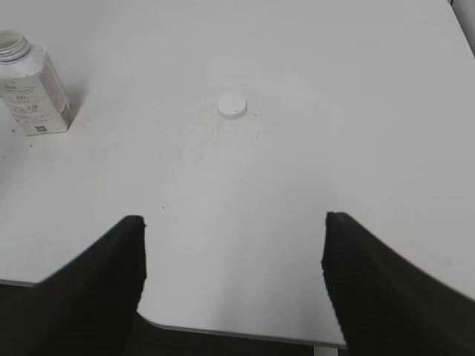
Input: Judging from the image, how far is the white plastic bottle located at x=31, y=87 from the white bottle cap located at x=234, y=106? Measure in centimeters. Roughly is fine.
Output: 23
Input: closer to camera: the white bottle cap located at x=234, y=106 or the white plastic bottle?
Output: white plastic bottle
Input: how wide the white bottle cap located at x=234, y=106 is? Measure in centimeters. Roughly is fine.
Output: 4
